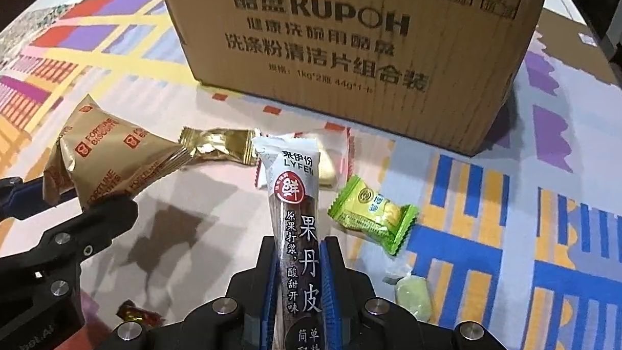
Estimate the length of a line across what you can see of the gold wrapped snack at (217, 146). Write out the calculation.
Physical size ≈ 2.3 cm
Endpoints: (217, 161), (218, 128)
Apparent size = √((218 - 217)² + (161 - 128)²) = 33 px
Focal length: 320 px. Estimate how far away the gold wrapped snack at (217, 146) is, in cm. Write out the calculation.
Distance = focal length × physical size / apparent size = 320 × 2.3 / 33 = 22.3 cm
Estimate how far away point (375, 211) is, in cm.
16.9
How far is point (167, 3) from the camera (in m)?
0.191
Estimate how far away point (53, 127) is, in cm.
26.3
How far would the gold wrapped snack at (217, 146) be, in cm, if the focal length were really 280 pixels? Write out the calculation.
Distance = focal length × physical size / apparent size = 280 × 2.3 / 33 = 19.5 cm
